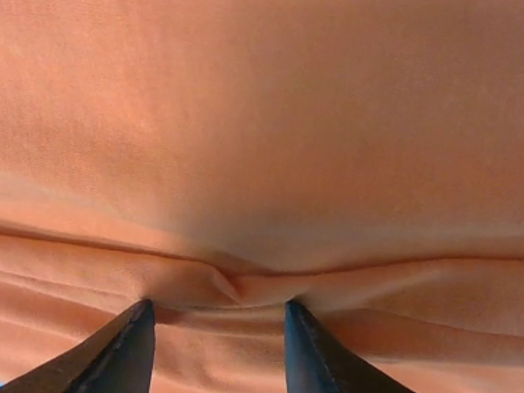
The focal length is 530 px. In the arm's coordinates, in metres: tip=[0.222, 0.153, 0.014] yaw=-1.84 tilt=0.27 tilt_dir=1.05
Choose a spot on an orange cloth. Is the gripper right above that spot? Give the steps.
Orange cloth: pixel (390, 125)
Spot straight below the gripper: (218, 313)
Gap right in the image ≈ 0.034 m
Gap up in the image ≈ 0.060 m
Image right, in the arm's axes = (cos(yaw), sin(yaw)) = (cos(-1.84), sin(-1.84)) = (-0.266, -0.964)
Image up, in the arm's axes = (-sin(yaw), cos(yaw)) = (0.964, -0.266)
Move = gap right × image right + gap up × image up = 0.034 × (-0.266, -0.964) + 0.060 × (0.964, -0.266) = (0.049, -0.049) m
Target = tip + move = (0.222, 0.153) + (0.049, -0.049) = (0.271, 0.104) m
Distance to move = √(0.049² + (-0.049)²) = 0.069 m
Lined up (within 0.02 m)? 0.069 ≥ 0.02, so no
